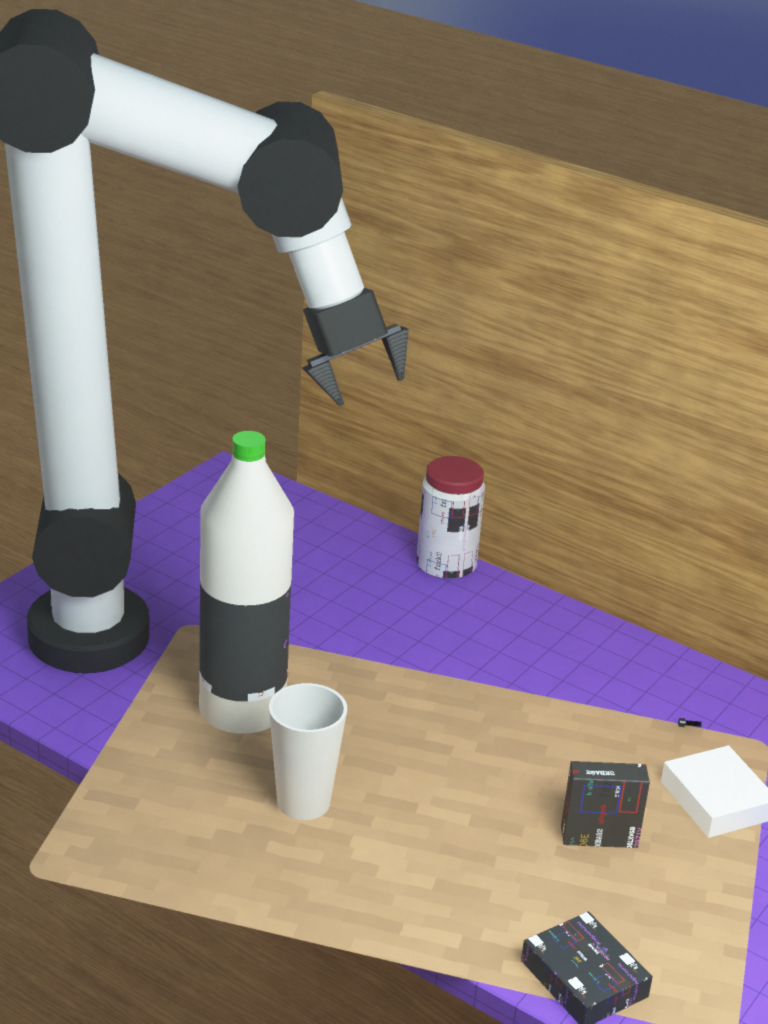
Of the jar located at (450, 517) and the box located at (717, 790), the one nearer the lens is the box.
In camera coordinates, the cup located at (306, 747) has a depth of 1.6 m.
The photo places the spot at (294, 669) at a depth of 1.8 m.
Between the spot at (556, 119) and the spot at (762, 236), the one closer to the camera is the spot at (762, 236).
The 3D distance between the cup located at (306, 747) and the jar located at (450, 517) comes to 0.4 m.
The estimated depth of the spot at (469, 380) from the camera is 2.2 m.
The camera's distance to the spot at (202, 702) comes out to 1.8 m.
